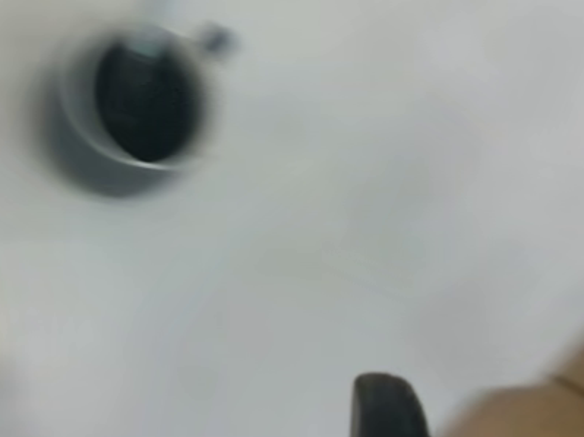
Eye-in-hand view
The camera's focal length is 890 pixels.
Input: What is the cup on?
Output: The cup is on a pale, whitish surface.
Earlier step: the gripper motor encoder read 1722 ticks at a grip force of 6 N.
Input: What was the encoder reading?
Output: The encoder read 1722 ticks.
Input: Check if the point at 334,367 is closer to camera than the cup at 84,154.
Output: no
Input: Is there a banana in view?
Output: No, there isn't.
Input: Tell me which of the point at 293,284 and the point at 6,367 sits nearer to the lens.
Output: the point at 6,367
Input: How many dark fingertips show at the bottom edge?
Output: Just one.
